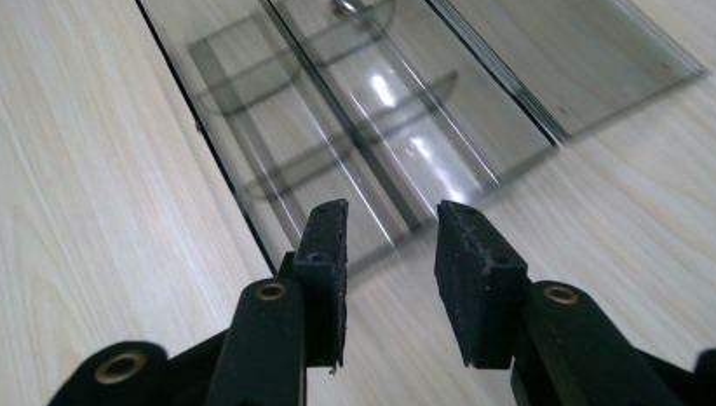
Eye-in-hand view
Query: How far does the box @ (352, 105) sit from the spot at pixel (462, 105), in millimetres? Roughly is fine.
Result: about 61 millimetres
